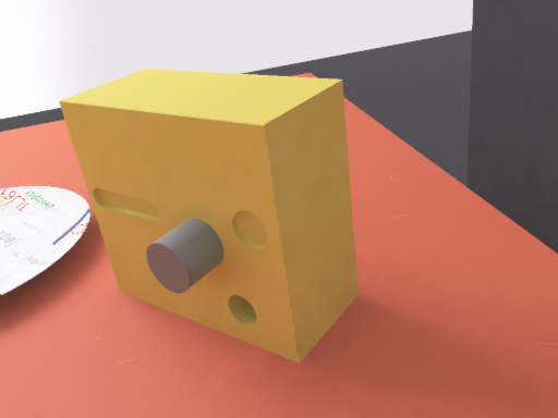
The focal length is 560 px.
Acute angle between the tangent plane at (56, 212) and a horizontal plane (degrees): 19
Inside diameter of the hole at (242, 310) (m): 0.02
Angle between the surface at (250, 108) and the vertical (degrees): 90
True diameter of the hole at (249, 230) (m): 0.02
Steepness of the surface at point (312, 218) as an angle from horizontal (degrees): 90
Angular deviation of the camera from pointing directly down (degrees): 62
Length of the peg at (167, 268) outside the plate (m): 0.03
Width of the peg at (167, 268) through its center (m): 0.03
